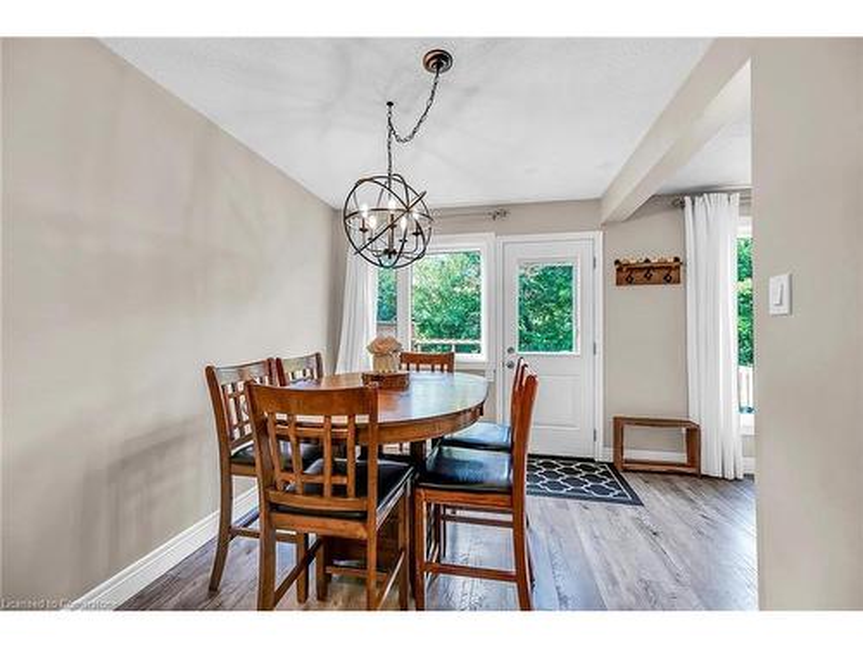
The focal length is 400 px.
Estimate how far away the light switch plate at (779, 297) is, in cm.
115.2
